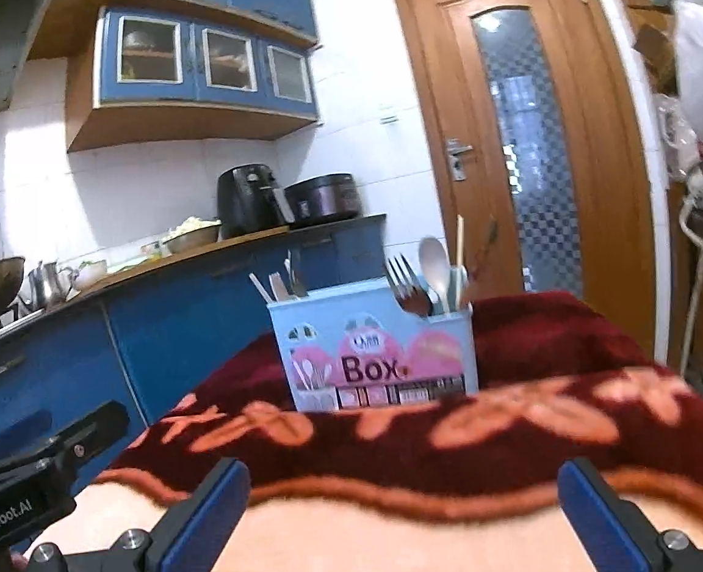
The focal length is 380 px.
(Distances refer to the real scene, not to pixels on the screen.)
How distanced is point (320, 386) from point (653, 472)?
29.2 cm

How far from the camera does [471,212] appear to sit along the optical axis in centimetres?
146.8

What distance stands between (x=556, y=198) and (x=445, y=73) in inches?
27.41

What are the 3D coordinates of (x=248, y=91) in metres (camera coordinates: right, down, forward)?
(-0.420, -0.776, 1.298)

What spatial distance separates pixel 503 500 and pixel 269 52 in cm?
175.3

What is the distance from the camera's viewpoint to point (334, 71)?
1.609 metres

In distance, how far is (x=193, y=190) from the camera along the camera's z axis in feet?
4.708

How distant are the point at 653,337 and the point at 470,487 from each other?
1488mm

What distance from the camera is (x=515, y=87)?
4.107 feet

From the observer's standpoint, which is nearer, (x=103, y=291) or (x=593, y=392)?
(x=593, y=392)

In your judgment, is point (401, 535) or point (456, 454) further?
point (456, 454)

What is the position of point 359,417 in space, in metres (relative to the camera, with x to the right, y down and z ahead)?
(0.005, 0.116, 0.316)

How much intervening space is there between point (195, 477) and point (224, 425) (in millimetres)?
86

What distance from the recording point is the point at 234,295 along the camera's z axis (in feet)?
3.122

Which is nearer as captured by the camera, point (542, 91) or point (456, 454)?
point (456, 454)

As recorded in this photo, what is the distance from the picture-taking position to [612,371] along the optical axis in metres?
0.277

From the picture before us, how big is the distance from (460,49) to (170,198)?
1.305 m

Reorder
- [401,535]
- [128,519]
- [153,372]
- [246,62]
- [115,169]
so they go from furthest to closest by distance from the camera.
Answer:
[246,62]
[115,169]
[153,372]
[128,519]
[401,535]

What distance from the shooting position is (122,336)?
2.201ft

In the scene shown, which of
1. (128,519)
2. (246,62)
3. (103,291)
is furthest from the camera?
(246,62)

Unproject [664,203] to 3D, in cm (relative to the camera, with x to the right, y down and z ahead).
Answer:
(115.0, -38.1, 102.8)

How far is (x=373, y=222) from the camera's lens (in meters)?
1.630

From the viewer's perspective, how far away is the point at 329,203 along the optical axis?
1518mm
